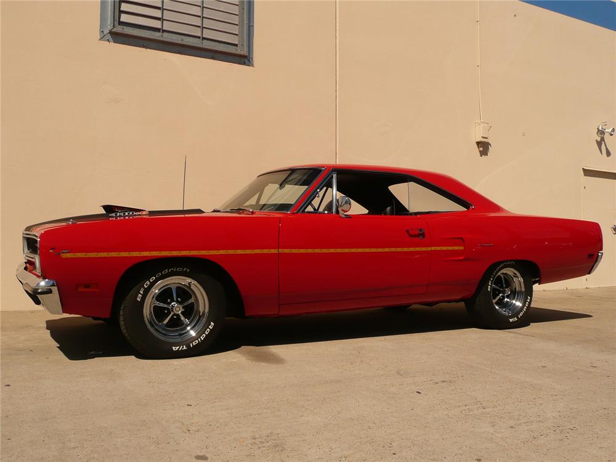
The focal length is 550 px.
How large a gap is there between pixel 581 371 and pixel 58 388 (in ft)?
10.5

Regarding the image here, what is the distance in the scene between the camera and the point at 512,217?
16.4 feet

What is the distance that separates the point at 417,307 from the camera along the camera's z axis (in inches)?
260

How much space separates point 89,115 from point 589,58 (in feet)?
29.3

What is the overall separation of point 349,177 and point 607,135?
7.94 metres

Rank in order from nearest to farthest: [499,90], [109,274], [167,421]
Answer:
[167,421], [109,274], [499,90]

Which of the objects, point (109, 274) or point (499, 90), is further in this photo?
point (499, 90)

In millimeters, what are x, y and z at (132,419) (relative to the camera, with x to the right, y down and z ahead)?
(-813, 872, 2525)

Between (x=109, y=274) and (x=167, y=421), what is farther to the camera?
(x=109, y=274)

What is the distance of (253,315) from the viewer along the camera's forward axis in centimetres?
388

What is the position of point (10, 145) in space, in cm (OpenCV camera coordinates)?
(-300, -86, 550)

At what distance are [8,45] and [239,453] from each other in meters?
5.17

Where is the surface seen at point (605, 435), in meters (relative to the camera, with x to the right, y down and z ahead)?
(1.32, 0.91, 2.42)

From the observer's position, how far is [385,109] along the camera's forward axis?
7.82m

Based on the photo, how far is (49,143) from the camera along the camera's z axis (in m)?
5.68

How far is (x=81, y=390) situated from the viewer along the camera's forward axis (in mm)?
2943

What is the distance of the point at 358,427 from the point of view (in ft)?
8.05

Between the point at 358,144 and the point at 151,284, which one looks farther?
the point at 358,144

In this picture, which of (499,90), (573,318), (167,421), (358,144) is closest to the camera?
(167,421)

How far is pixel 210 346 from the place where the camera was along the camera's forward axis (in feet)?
13.2

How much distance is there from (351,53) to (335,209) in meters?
4.04

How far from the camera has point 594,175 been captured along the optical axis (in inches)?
400

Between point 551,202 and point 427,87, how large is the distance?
3.19 meters
